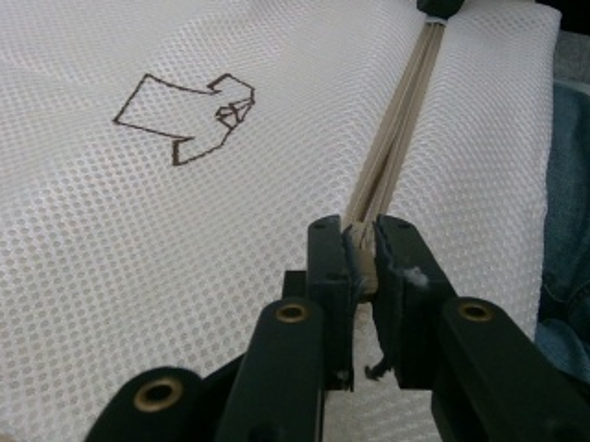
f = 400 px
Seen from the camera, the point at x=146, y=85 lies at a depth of 21.1 centimetres.
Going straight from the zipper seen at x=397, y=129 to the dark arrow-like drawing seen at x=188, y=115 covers 10.2 centimetres.
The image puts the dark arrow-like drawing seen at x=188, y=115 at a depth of 20.2 centimetres.
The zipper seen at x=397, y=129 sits 19.0 centimetres from the camera.
